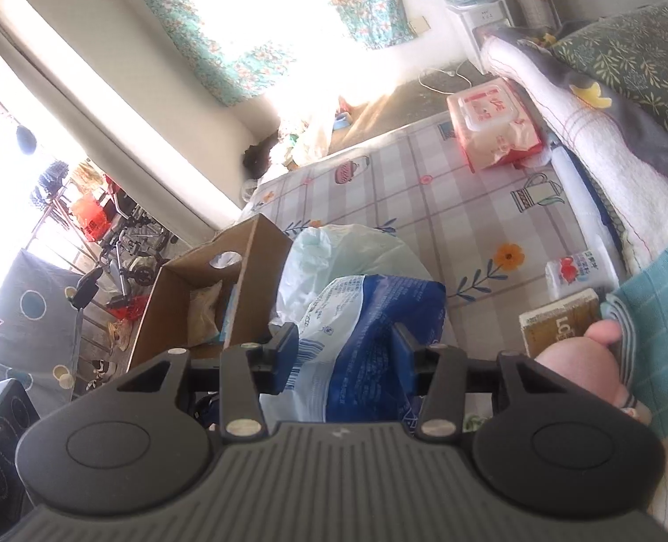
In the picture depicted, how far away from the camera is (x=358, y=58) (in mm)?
1531

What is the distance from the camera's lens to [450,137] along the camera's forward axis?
19.34 inches

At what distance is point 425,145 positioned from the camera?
520mm

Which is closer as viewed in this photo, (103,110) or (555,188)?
(555,188)

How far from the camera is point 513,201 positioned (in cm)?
36.5

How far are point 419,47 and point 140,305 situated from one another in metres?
2.34

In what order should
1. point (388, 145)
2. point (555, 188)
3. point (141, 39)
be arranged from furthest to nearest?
1. point (141, 39)
2. point (388, 145)
3. point (555, 188)

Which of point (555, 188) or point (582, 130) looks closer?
point (582, 130)

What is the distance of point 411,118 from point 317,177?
3.321ft

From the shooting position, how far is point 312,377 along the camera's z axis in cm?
14.9

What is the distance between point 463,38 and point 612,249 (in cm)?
155.5

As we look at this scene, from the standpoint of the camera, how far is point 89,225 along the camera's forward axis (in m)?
1.77

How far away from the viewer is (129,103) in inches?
48.66

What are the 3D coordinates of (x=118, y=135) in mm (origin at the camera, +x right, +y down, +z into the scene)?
(-1143, -694, 1371)

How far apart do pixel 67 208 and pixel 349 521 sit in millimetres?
2820

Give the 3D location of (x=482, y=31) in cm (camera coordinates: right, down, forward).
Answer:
(67.3, -108.4, 110.0)

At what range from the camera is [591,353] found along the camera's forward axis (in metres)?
0.19

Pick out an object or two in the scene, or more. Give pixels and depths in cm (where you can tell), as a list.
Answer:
- cardboard box (203,303): 58.2 cm
- blue-white soft pack (372,320)
